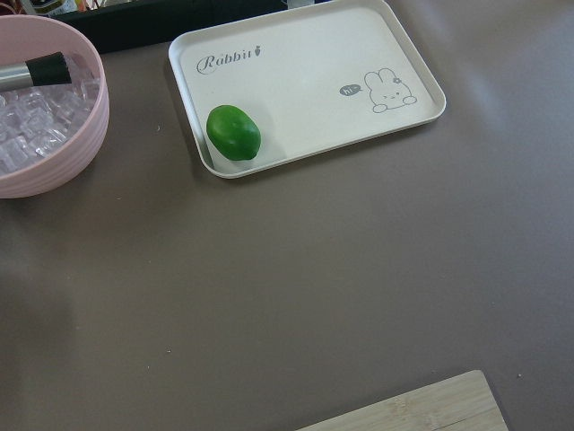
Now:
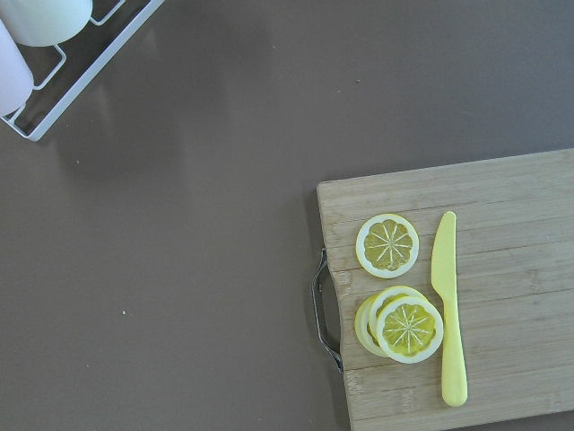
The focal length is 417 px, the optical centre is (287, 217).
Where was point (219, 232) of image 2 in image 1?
out of view
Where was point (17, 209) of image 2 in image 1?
out of view
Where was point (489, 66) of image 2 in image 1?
[304, 314]
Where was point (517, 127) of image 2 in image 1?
[342, 377]
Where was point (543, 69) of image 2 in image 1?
[359, 308]
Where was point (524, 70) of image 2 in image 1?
[339, 312]
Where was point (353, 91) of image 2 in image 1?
[164, 364]
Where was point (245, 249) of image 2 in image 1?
out of view
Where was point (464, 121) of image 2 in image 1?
[285, 380]
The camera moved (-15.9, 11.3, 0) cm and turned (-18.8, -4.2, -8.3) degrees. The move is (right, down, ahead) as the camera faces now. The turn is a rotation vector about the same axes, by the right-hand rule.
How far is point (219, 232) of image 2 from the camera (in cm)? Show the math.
In image 1: out of view, so can't triangulate
Estimated depth ≈ 40.2 cm
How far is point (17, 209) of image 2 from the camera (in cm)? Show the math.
In image 1: out of view, so can't triangulate
Estimated depth ≈ 40.3 cm
